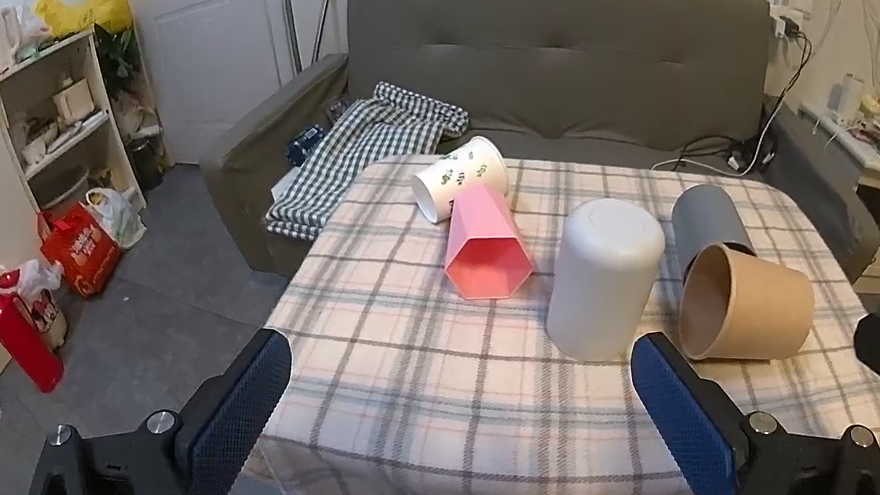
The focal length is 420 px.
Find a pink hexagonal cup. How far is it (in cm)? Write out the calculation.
Location: (489, 250)
Endpoints: (444, 258), (518, 227)
Size in the image = √((518 − 444)² + (258 − 227)²) = 80 px
Actual size ≈ 6.1 cm
Depth = focal length × actual size / size in the image = 420 × 6.1 / 80 = 32.0 cm
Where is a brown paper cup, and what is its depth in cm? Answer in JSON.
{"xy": [746, 305], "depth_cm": 22.3}
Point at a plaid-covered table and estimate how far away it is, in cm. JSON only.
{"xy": [448, 382], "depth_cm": 27.3}
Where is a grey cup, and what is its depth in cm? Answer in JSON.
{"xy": [709, 220], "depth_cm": 31.3}
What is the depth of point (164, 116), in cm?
155.6
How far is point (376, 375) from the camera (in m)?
0.278
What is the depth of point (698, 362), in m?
0.268
